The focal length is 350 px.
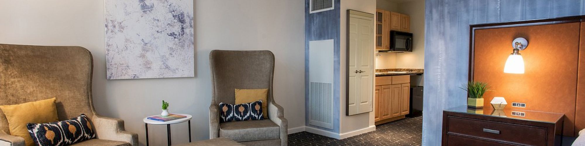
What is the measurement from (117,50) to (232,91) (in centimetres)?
117

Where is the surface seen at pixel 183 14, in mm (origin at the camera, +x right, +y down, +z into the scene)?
(-1100, -595, 3506)

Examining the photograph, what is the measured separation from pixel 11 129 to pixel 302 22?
128 inches

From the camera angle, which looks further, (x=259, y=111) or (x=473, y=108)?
(x=259, y=111)

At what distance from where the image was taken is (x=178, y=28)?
11.4ft

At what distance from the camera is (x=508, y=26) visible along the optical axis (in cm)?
257

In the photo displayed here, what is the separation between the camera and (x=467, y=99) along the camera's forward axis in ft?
8.82

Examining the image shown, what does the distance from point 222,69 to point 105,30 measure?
3.71 ft

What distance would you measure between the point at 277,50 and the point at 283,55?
0.12 meters

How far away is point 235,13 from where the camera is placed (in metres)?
3.97

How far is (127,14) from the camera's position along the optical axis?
313cm

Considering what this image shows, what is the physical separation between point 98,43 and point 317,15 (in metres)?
2.53

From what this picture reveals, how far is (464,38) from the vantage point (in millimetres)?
2805

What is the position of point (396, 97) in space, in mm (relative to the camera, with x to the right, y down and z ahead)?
(1648, 384, 5520)

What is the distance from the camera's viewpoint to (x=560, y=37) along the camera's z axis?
2.37 m

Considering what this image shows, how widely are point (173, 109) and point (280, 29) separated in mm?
1655

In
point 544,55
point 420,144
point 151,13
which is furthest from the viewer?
point 420,144

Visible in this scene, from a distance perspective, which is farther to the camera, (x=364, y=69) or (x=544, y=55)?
(x=364, y=69)

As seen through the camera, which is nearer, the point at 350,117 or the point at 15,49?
the point at 15,49

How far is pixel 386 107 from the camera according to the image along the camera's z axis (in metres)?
5.30

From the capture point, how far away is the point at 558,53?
239 centimetres

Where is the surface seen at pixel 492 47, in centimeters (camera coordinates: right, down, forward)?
(154, -20, 268)

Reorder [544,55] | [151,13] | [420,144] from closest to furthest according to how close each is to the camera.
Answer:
[544,55] < [151,13] < [420,144]
